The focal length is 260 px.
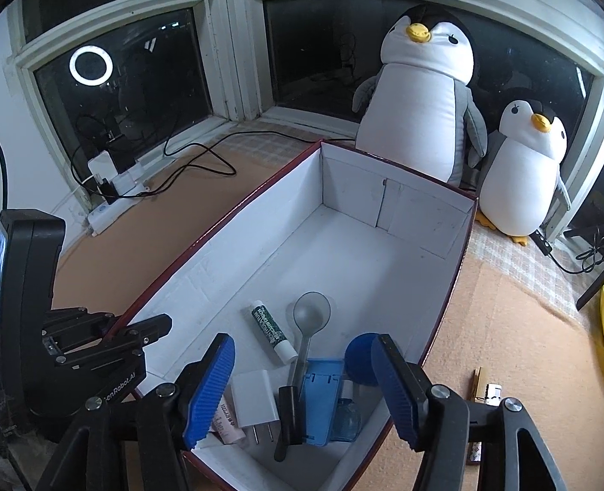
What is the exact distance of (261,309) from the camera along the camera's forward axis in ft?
0.823

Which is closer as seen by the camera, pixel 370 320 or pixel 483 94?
pixel 370 320

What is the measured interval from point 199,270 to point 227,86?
20.42 inches

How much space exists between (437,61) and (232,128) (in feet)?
1.568

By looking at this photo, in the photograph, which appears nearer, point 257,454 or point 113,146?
point 257,454

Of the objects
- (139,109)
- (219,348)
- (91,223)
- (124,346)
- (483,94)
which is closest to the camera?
(219,348)

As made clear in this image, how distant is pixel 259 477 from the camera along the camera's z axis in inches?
5.43

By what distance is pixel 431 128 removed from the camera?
0.967ft

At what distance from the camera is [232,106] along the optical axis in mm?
570

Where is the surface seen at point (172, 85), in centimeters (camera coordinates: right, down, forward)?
(-28.7, -36.8, 46.3)

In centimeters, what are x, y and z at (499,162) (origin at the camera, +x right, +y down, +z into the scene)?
(27.0, -12.2, 27.8)

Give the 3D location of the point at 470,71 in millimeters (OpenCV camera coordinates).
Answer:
(220, -237, 240)

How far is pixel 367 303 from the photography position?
0.875ft

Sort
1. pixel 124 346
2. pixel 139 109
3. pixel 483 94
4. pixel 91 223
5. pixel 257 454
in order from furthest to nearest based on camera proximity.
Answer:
1. pixel 139 109
2. pixel 91 223
3. pixel 483 94
4. pixel 257 454
5. pixel 124 346

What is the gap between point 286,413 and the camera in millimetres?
183

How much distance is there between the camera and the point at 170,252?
330 millimetres

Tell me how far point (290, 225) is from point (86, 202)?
1.327ft

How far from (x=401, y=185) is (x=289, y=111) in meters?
0.418

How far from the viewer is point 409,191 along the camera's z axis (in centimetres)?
27.1

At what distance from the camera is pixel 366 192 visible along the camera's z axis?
310 mm

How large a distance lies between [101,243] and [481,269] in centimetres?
57.7

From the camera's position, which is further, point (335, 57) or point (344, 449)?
point (335, 57)

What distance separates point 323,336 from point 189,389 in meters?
0.188
